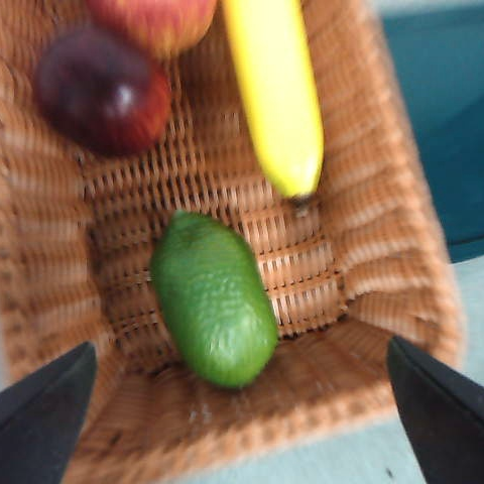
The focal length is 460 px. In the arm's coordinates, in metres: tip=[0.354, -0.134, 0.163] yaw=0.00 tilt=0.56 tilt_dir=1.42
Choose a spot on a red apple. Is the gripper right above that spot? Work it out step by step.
Red apple: at (155, 19)
Where the gripper would land: (229, 345)
Gap right in the picture ≈ -0.036 m
Gap up in the picture ≈ 0.151 m
Picture right, in the arm's axes = (cos(yaw), sin(yaw)) = (cos(0.00), sin(0.00)) = (1.000, 0.000)
Picture up, in the arm's axes = (-sin(yaw), cos(yaw)) = (0.000, 1.000)
Move = gap right × picture right + gap up × picture up = -0.036 × (1.000, 0.000) + 0.151 × (0.000, 1.000) = (-0.036, 0.151) m
Goal = tip + move = (0.354, -0.134) + (-0.036, 0.151) = (0.318, 0.017) m
Distance to move = √((-0.036)² + 0.151²) = 0.155 m
Lined up (within 0.02 m)? 0.155 ≥ 0.02, so no
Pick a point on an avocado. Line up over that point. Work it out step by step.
Avocado: at (213, 297)
Where the gripper would land: (229, 345)
Gap right in the picture ≈ -0.007 m
Gap up in the picture ≈ 0.021 m
Picture right, in the arm's axes = (cos(yaw), sin(yaw)) = (cos(0.00), sin(0.00)) = (1.000, 0.000)
Picture up, in the arm's axes = (-sin(yaw), cos(yaw)) = (0.000, 1.000)
Move = gap right × picture right + gap up × picture up = -0.007 × (1.000, 0.000) + 0.021 × (0.000, 1.000) = (-0.007, 0.021) m
Goal = tip + move = (0.354, -0.134) + (-0.007, 0.021) = (0.347, -0.113) m
Distance to move = √((-0.007)² + 0.021²) = 0.022 m
Lined up already (within 0.02 m)? 0.022 ≥ 0.02, so no
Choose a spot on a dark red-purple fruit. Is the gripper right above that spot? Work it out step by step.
Dark red-purple fruit: at (102, 89)
Where the gripper would land: (229, 345)
Gap right in the picture ≈ -0.058 m
Gap up in the picture ≈ 0.112 m
Picture right, in the arm's axes = (cos(yaw), sin(yaw)) = (cos(0.00), sin(0.00)) = (1.000, 0.000)
Picture up, in the arm's axes = (-sin(yaw), cos(yaw)) = (0.000, 1.000)
Move = gap right × picture right + gap up × picture up = -0.058 × (1.000, 0.000) + 0.112 × (0.000, 1.000) = (-0.058, 0.112) m
Goal = tip + move = (0.354, -0.134) + (-0.058, 0.112) = (0.296, -0.022) m
Distance to move = √((-0.058)² + 0.112²) = 0.126 m
Lined up (within 0.02 m)? 0.126 ≥ 0.02, so no
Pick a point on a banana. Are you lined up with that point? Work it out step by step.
Banana: at (274, 95)
Where the gripper would land: (229, 345)
Gap right in the picture ≈ 0.024 m
Gap up in the picture ≈ 0.126 m
Picture right, in the arm's axes = (cos(yaw), sin(yaw)) = (cos(0.00), sin(0.00)) = (1.000, 0.000)
Picture up, in the arm's axes = (-sin(yaw), cos(yaw)) = (0.000, 1.000)
Move = gap right × picture right + gap up × picture up = 0.024 × (1.000, 0.000) + 0.126 × (0.000, 1.000) = (0.024, 0.126) m
Goal = tip + move = (0.354, -0.134) + (0.024, 0.126) = (0.378, -0.008) m
Distance to move = √(0.024² + 0.126²) = 0.128 m
Lined up (within 0.02 m)? 0.128 ≥ 0.02, so no
